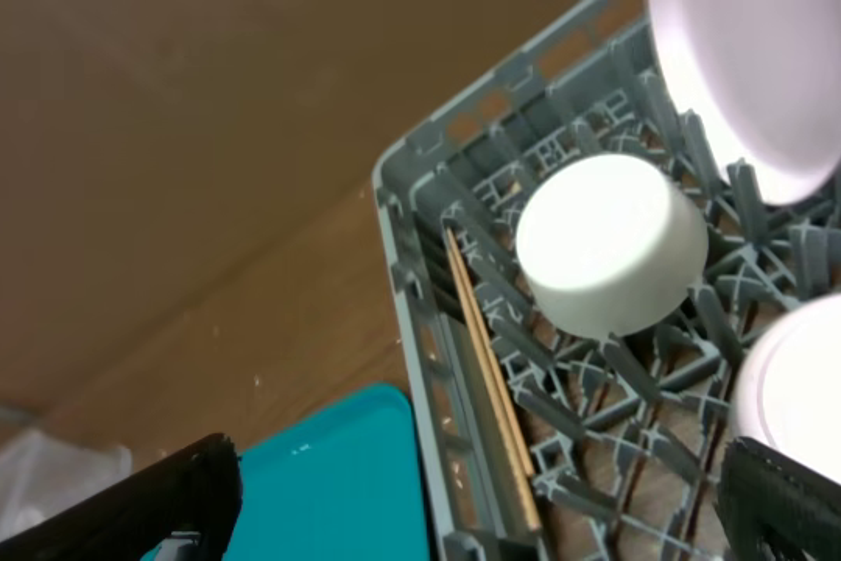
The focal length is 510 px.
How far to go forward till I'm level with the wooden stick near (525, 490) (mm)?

156 millimeters

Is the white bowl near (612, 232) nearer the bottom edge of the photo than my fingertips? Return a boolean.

false

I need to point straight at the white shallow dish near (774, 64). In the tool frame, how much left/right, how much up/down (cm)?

right: 15.7 centimeters and up: 6.4 centimeters

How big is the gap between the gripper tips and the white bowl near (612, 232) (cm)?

21.2 centimeters

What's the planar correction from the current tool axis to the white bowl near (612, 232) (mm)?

right: 74 millimeters and down: 23 millimeters

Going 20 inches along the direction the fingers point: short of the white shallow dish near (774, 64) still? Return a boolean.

false

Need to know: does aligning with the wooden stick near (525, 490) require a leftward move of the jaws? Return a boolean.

false

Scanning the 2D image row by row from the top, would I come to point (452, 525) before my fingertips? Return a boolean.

false

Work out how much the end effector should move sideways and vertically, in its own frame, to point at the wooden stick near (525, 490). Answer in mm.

right: 28 millimeters and down: 175 millimeters

